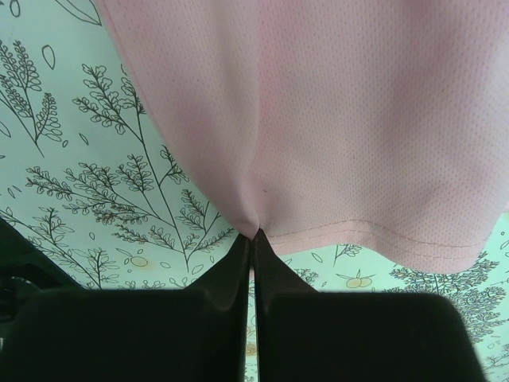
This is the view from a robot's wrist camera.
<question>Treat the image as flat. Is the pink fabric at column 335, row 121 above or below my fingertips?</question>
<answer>above</answer>
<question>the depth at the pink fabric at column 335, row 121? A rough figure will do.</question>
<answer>approximately 0.11 m</answer>
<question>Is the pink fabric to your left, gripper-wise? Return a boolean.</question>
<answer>false</answer>
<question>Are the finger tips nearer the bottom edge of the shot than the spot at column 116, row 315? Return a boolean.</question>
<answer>false</answer>
